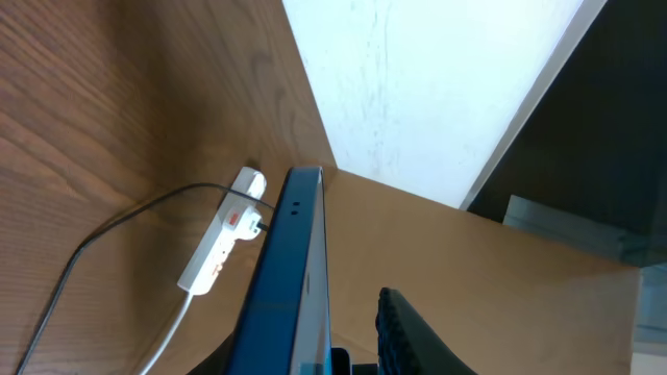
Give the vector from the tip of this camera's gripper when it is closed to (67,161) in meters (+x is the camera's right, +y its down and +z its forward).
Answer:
(-0.227, -0.056, 0.188)

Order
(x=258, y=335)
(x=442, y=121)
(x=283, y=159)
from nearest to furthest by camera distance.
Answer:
(x=258, y=335) → (x=442, y=121) → (x=283, y=159)

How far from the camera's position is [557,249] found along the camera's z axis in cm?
78.2

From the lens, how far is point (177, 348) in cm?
55.1

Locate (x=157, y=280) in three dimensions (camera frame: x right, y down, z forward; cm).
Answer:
(-23.7, 12.4, 44.7)

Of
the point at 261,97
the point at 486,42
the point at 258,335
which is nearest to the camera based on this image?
the point at 258,335

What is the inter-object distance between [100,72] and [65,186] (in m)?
0.104

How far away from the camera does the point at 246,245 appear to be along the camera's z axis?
2.129 feet

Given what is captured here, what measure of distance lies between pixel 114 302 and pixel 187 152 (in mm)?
194

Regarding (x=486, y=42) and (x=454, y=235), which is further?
(x=454, y=235)

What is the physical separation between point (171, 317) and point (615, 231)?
0.931 meters

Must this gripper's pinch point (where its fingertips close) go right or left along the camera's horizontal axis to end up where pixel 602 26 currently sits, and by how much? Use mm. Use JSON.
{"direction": "right", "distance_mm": 292}

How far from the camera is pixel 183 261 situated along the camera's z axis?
1.590ft

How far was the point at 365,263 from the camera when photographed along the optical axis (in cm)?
86.4

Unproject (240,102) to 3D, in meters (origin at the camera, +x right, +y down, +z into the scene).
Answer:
(-0.134, -0.119, 0.473)

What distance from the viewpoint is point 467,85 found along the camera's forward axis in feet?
1.568

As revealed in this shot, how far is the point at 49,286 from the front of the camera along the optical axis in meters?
0.310

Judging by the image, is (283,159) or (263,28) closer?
(263,28)

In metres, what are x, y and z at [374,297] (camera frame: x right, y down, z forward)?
(0.093, 0.267, 0.823)

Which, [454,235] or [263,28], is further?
[454,235]

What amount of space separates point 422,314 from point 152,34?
2.437 ft

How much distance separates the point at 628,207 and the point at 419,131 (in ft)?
1.468

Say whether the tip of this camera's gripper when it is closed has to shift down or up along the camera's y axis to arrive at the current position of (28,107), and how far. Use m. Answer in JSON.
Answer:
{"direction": "up", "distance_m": 0.092}

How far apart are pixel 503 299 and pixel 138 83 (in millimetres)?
799

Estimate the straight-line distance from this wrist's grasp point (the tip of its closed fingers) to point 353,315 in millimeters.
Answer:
771

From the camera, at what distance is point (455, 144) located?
61.9 centimetres

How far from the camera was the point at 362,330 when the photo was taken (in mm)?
796
